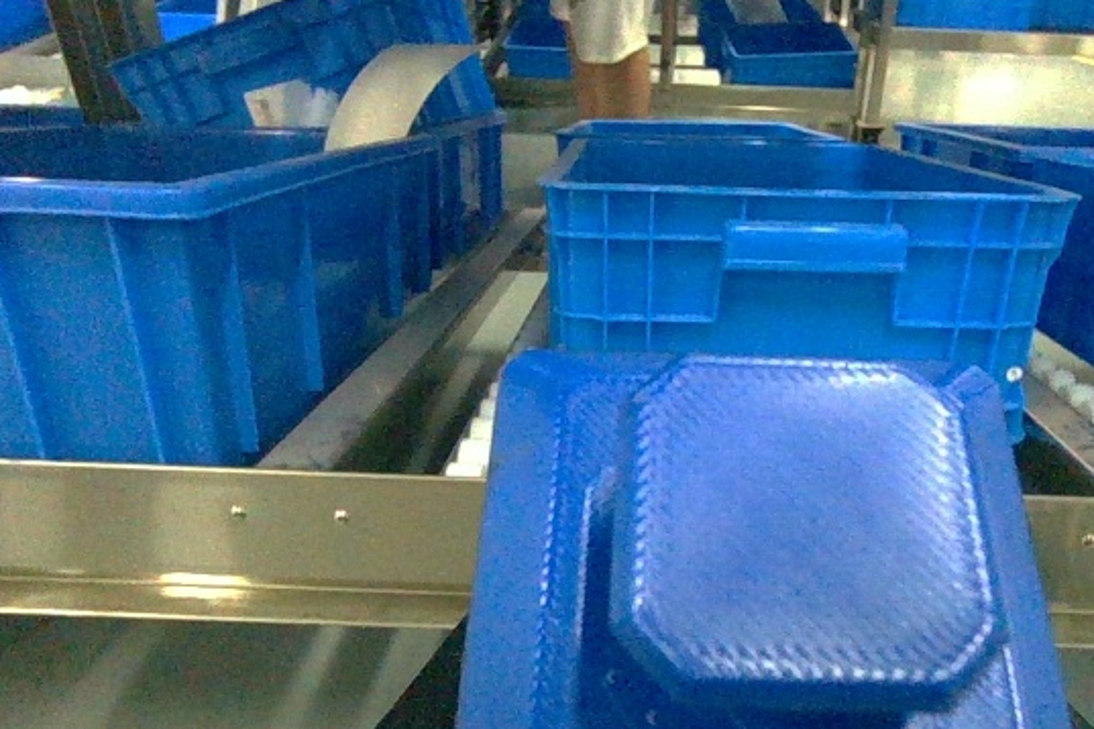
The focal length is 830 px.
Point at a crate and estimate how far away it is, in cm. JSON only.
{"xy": [793, 279], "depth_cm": 48.8}
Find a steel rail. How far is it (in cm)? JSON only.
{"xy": [225, 534], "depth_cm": 46.6}
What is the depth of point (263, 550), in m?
0.472
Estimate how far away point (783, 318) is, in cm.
50.0
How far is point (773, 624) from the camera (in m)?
0.061
